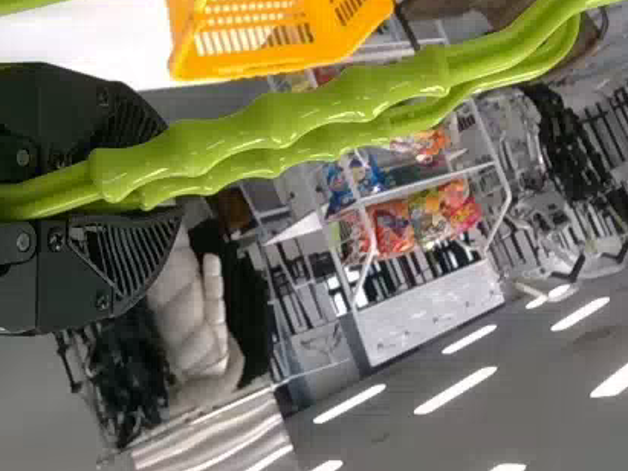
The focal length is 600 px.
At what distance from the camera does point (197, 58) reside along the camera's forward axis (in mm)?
731

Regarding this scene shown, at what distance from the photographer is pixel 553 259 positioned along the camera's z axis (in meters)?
4.08

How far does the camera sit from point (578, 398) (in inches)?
196.04

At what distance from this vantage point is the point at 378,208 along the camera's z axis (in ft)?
7.26

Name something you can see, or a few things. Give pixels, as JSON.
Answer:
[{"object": "green handles", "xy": [278, 139]}]

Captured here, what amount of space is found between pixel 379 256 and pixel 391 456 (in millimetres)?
4052

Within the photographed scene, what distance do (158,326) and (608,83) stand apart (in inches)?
228.62

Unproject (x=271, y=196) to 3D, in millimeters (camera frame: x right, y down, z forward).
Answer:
(-311, -293, 4501)

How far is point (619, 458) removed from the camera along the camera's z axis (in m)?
3.67

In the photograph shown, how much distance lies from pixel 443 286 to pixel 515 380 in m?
4.49

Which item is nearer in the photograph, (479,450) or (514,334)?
(479,450)

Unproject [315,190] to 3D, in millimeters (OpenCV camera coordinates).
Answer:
(8, -165, 2182)

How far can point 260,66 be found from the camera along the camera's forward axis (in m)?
0.77

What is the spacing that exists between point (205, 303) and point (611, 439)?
2824 mm

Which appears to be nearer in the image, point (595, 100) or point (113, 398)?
point (113, 398)

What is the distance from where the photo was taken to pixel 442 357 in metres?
9.05

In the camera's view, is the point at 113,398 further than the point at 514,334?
No

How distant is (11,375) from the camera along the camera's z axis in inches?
163.98
